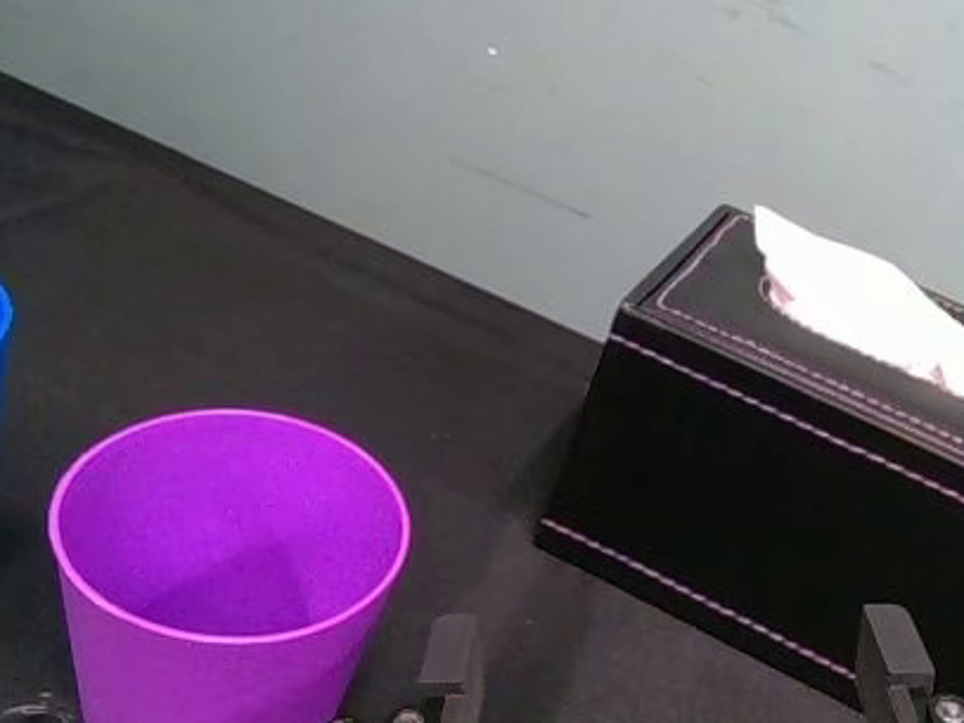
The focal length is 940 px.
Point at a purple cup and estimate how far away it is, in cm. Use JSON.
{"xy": [230, 541], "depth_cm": 21.3}
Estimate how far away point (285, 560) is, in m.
0.22
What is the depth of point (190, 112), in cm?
79.8
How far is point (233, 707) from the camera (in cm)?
16.1
